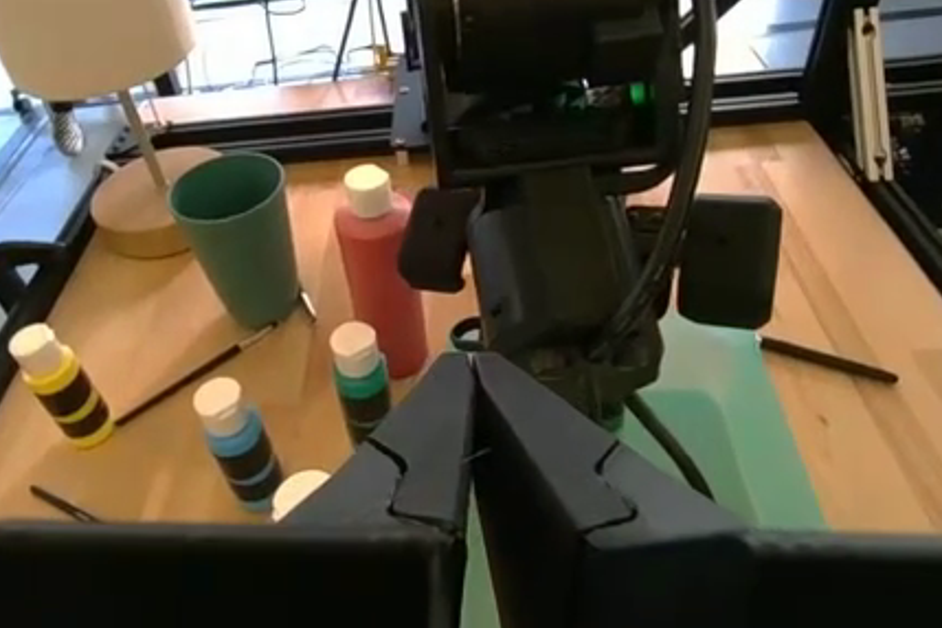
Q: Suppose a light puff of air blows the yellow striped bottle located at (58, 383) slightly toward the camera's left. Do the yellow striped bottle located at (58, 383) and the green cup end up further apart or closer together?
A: further apart
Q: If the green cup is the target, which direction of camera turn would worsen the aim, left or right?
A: right
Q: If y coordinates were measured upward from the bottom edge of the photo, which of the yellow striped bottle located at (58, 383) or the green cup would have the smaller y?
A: the yellow striped bottle
